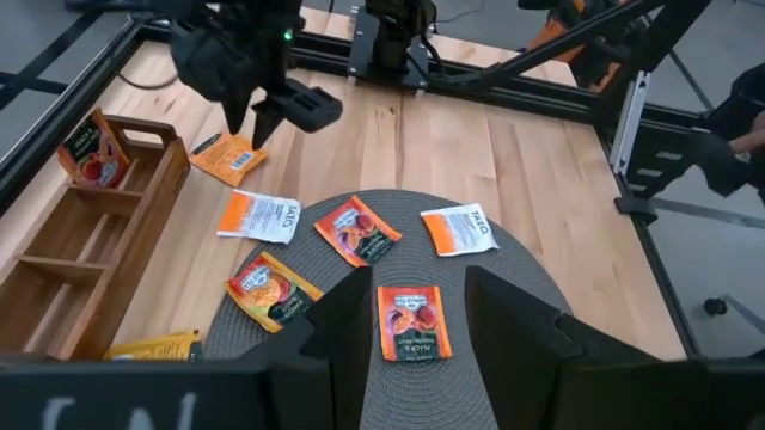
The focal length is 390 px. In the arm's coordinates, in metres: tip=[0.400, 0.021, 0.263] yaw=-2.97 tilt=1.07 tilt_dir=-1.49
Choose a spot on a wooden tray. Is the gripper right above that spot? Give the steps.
Wooden tray: pixel (69, 276)
Spot straight below the gripper: below the image
Error right in the image ≈ -0.246 m
Error up in the image ≈ 0.119 m
Image right, in the arm's axes = (cos(yaw), sin(yaw)) = (cos(-2.97), sin(-2.97)) = (-0.985, -0.171)
Image up, in the arm's axes = (-sin(yaw), cos(yaw)) = (0.171, -0.985)
Move = error right · image right + error up · image up = -0.246 · (-0.985, -0.171) + 0.119 · (0.171, -0.985) = (0.263, -0.075) m
Goal = tip + move = (0.400, 0.021) + (0.263, -0.075) = (0.663, -0.054) m
Length of the move = √(0.263² + (-0.075)²) = 0.273 m
Lined up (within 0.02 m)? 0.273 ≥ 0.02, so no
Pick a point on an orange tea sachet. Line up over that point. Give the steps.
Orange tea sachet: pixel (410, 309)
Spot straight below the gripper: below the image
Error right in the image ≈ 0.057 m
Error up in the image ≈ 0.127 m
Image right, in the arm's axes = (cos(yaw), sin(yaw)) = (cos(-2.97), sin(-2.97)) = (-0.985, -0.171)
Image up, in the arm's axes = (-sin(yaw), cos(yaw)) = (0.171, -0.985)
Move = error right · image right + error up · image up = 0.057 · (-0.985, -0.171) + 0.127 · (0.171, -0.985) = (-0.034, -0.135) m
Goal = tip + move = (0.400, 0.021) + (-0.034, -0.135) = (0.366, -0.114) m
Length of the move = √((-0.034)² + (-0.135)²) = 0.139 m
Lined up already (within 0.02 m)? 0.139 ≥ 0.02, so no
